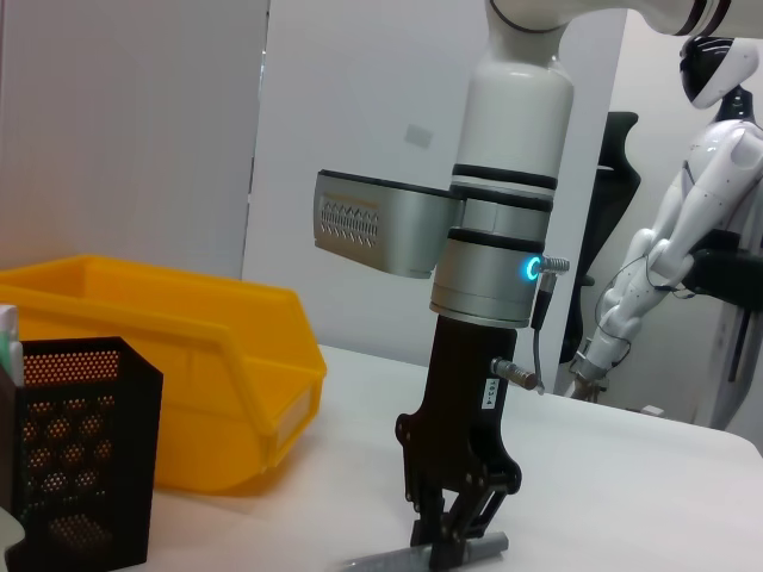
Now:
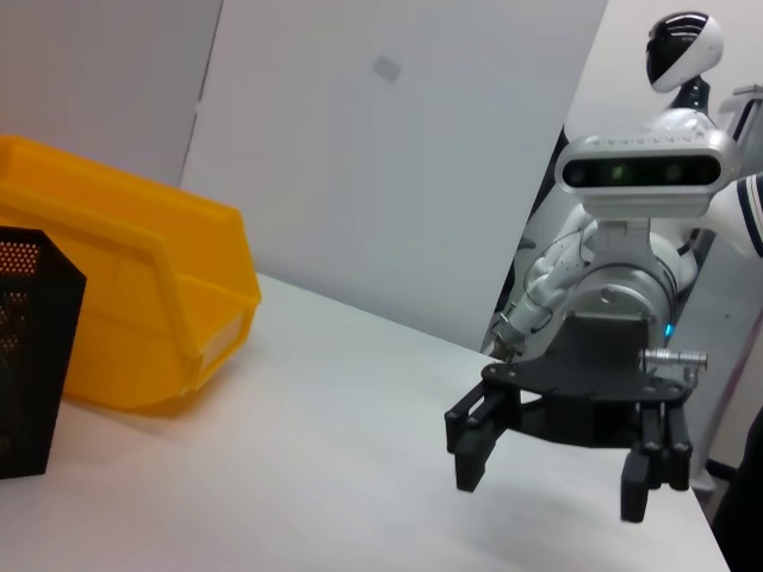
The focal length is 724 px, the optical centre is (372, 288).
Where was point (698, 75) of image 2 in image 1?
[737, 85]
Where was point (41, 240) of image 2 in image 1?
[119, 345]
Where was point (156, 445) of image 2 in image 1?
[245, 523]
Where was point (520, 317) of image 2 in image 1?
[597, 352]
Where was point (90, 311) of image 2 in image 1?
[170, 404]
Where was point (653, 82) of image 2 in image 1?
[693, 100]
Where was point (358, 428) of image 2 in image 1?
hidden
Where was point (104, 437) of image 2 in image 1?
[196, 522]
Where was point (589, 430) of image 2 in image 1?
moved
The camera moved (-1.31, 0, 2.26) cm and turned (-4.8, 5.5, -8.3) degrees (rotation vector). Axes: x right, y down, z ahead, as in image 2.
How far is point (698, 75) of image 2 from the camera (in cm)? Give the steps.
Match in image 1: (737, 85)
Lens distortion: small
Corrected for the turn = (737, 85) rotated by (4.8, -5.5, 8.3) degrees = (690, 78)
Parallax in x = 690 - 698 = -8 px, too small to triangulate
Depth by eye ≈ 190.7 cm
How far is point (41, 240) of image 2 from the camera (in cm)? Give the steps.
Match in image 1: (119, 345)
Lens distortion: small
Corrected for the turn = (119, 345) rotated by (4.8, -5.5, 8.3) degrees = (37, 242)
Parallax in x = 37 - 41 = -4 px, too small to triangulate
Depth by eye ≈ 39.6 cm
